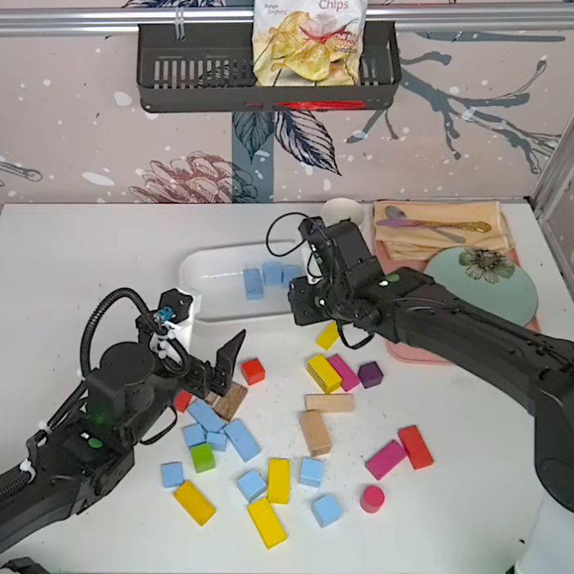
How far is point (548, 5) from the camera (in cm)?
94.2
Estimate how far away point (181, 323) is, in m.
0.677
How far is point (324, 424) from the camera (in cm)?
92.7
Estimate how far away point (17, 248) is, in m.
1.217
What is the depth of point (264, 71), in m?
0.902
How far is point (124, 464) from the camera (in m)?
0.630
